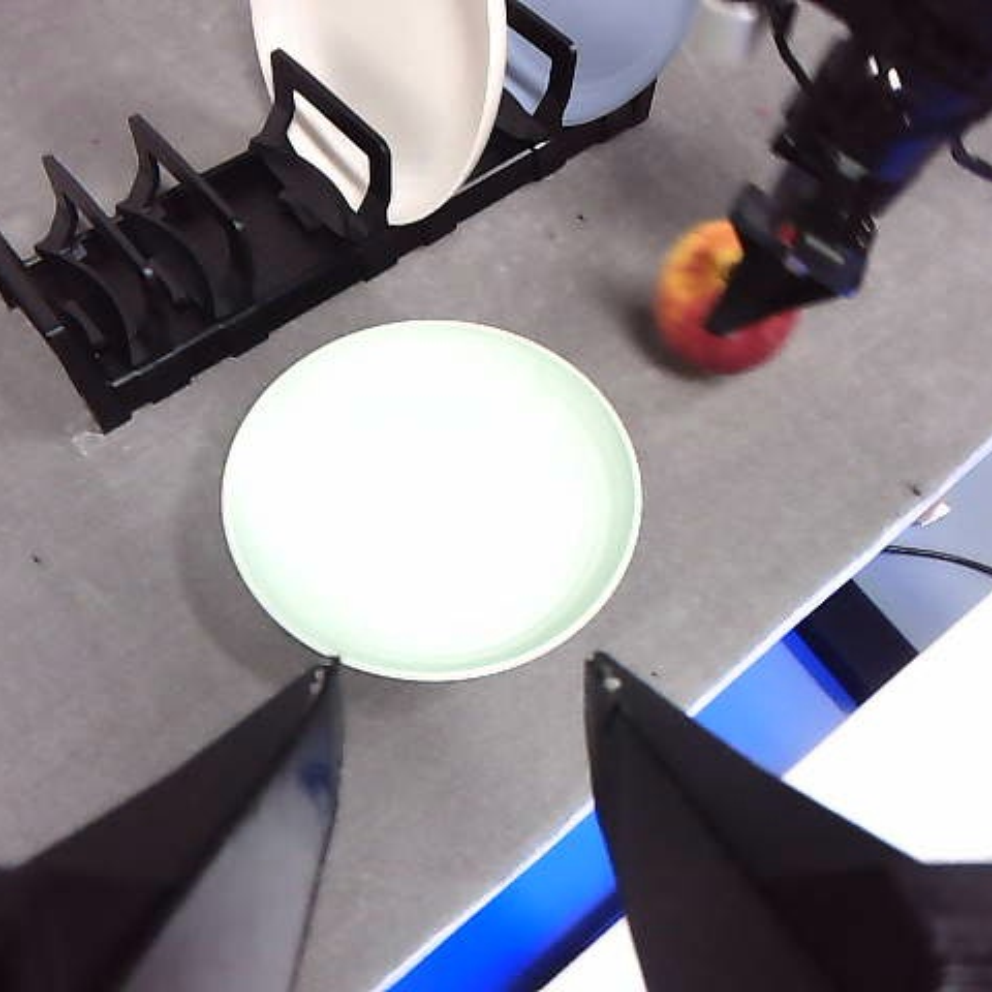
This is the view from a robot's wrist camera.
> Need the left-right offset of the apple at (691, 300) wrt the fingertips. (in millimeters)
115 millimeters to the right
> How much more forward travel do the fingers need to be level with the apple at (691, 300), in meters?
Around 0.385 meters
